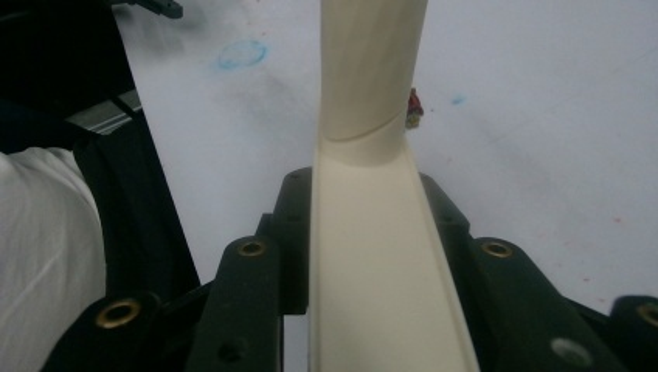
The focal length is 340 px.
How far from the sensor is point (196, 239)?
0.227 meters

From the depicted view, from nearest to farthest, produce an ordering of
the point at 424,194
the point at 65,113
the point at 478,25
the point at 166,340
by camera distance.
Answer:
the point at 166,340
the point at 424,194
the point at 478,25
the point at 65,113

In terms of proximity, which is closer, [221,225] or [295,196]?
[295,196]

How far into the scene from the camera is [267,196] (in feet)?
0.781

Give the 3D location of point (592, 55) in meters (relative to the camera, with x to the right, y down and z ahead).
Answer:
(0.218, -0.109, 0.276)

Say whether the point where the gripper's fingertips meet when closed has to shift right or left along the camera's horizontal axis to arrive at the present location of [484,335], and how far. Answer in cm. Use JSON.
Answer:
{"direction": "right", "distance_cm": 1.9}

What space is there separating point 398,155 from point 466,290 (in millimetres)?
41

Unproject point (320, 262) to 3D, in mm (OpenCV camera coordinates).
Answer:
(-2, 17, 75)

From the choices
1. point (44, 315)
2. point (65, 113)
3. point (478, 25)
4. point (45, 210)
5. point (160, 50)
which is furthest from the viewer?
point (65, 113)

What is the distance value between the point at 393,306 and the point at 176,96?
308mm

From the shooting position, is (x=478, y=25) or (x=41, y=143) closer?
(x=478, y=25)

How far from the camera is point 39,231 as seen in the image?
9.51 inches

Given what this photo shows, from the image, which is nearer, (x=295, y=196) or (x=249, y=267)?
(x=249, y=267)

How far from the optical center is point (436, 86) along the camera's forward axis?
276mm

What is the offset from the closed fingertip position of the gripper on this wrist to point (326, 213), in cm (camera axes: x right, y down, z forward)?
(-0.9, -0.2, -2.9)

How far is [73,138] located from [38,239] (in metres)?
0.202

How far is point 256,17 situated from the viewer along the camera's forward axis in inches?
14.41

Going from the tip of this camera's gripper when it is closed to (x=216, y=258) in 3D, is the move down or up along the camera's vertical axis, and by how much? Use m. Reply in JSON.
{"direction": "down", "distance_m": 0.038}

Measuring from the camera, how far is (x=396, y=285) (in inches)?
2.75

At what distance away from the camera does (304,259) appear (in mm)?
79

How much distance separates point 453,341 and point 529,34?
0.328 metres

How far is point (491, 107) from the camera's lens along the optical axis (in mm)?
257

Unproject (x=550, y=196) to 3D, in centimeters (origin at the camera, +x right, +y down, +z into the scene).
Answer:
(14.1, 0.6, 21.2)

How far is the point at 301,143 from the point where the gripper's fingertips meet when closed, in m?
0.156

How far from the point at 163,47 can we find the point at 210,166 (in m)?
0.188

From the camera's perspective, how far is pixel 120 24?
1.300ft

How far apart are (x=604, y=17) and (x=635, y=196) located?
19.2 centimetres
